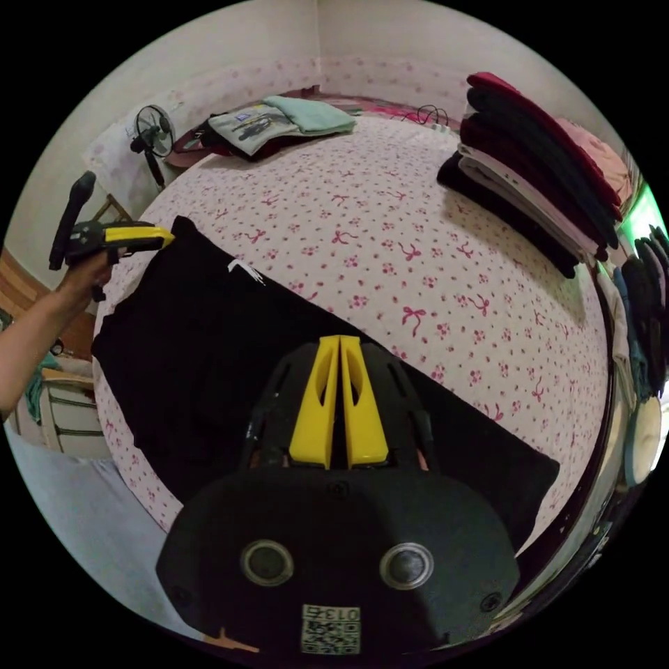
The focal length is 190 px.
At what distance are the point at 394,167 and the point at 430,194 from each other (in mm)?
99

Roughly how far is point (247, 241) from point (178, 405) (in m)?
0.206

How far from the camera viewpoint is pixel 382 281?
19.4cm

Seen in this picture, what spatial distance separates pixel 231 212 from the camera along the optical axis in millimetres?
241

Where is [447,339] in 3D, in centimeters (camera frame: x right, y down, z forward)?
(11.2, 0.0, 17.3)

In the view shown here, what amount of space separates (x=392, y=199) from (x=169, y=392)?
1.206ft

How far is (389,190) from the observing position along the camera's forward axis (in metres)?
0.244

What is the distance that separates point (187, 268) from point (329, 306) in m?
0.187

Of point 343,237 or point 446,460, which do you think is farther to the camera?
point 343,237

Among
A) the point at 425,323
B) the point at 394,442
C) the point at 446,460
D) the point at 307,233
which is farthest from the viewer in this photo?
the point at 307,233

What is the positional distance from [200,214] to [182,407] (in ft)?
1.025

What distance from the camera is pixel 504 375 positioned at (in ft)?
0.523

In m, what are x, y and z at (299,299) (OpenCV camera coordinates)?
(-0.032, -0.036, 0.174)

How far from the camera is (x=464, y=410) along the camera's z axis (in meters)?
0.143

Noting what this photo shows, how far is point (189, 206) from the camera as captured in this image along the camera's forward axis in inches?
10.30

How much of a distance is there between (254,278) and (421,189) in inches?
11.82

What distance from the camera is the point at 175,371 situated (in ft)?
0.501

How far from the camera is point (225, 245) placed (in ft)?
0.718

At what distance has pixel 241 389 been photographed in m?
0.153

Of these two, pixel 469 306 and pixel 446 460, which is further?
pixel 469 306

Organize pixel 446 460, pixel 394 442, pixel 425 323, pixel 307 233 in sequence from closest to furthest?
pixel 394 442 → pixel 446 460 → pixel 425 323 → pixel 307 233

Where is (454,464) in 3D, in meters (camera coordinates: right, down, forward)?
(0.105, 0.109, 0.130)

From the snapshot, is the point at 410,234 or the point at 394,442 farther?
the point at 410,234
